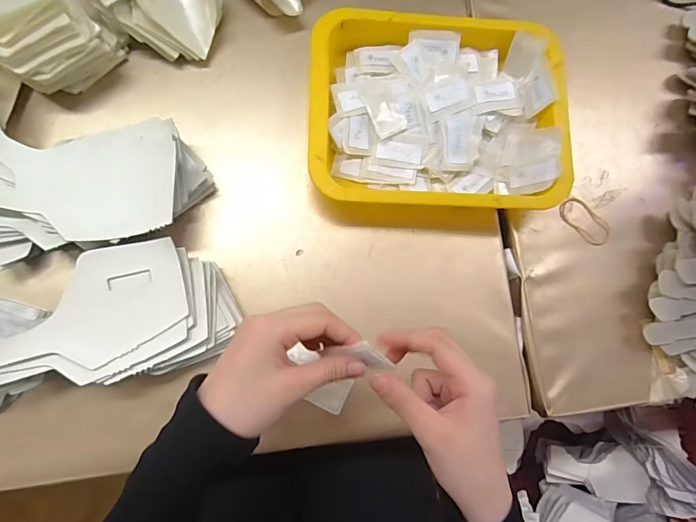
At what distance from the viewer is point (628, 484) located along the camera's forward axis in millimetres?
668

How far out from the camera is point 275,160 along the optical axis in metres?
0.424

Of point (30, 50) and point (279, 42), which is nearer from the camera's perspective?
point (30, 50)

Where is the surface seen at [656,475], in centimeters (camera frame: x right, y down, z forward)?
(45.7, 31.9, 58.8)

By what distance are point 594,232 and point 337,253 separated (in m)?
0.275

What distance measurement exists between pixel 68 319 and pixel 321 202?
9.53 inches

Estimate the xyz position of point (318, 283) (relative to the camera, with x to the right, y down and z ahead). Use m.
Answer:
(-0.029, 0.023, 0.404)

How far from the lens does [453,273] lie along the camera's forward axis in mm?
422

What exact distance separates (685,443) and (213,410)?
771 millimetres

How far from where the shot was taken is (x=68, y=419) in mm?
354

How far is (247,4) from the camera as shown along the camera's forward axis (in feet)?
1.452

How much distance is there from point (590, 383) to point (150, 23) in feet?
1.822

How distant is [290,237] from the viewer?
40.9 centimetres

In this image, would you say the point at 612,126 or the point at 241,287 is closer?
the point at 241,287

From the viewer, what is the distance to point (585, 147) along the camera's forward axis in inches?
17.55

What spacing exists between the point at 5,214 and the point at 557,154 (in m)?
0.493

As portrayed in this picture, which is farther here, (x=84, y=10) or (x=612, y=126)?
(x=612, y=126)

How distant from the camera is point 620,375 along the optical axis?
41.1cm

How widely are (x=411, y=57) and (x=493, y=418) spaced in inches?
13.80

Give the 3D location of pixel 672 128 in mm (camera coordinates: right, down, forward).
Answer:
(368, -150, 464)

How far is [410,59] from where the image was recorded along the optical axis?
16.68 inches
